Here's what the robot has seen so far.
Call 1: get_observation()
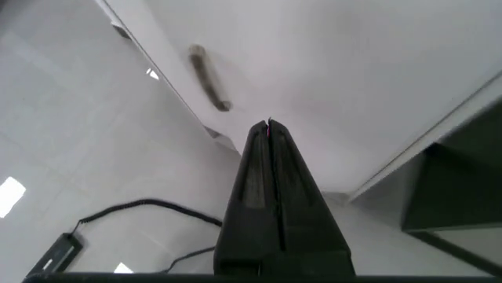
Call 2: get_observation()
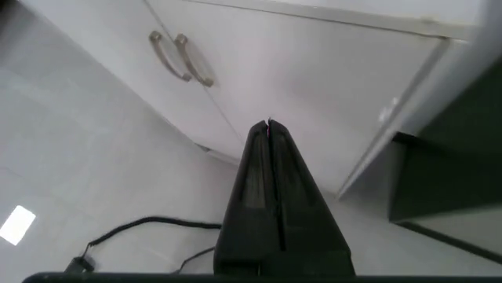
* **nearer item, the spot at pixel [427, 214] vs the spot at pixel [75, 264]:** The spot at pixel [427, 214]
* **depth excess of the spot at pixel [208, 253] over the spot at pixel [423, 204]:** 243 mm
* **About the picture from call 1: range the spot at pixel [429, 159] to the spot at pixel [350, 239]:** 386 mm
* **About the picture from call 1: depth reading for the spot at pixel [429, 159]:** 876 mm
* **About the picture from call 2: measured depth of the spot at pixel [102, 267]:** 982 mm
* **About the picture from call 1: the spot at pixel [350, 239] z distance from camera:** 869 mm
